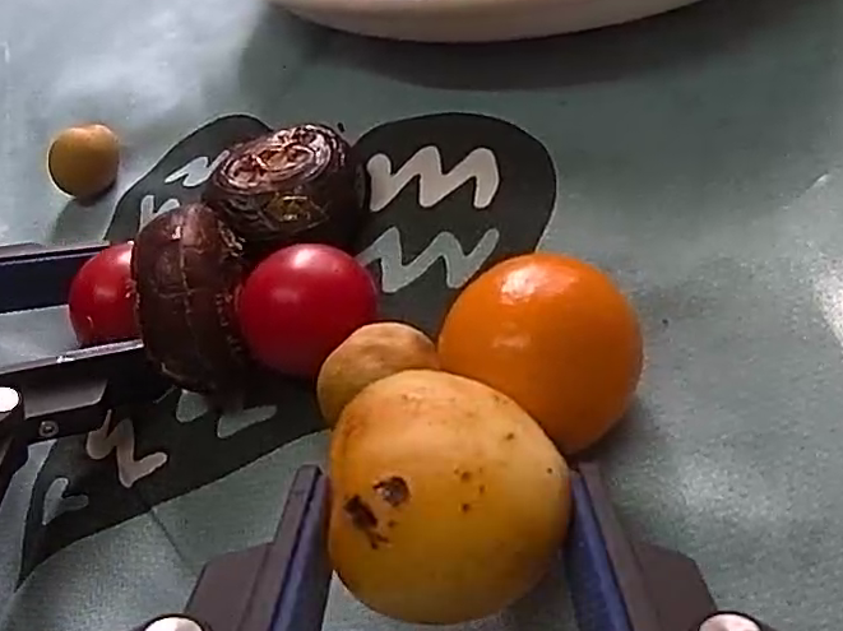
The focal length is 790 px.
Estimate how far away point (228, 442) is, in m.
0.175
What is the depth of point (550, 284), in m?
0.138
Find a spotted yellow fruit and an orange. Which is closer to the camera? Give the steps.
Spotted yellow fruit: pixel (447, 499), depth ≈ 10.0 cm
Orange: pixel (542, 346), depth ≈ 13.3 cm
Depths: 10.0 < 13.3
Answer: spotted yellow fruit
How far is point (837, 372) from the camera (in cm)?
14.0
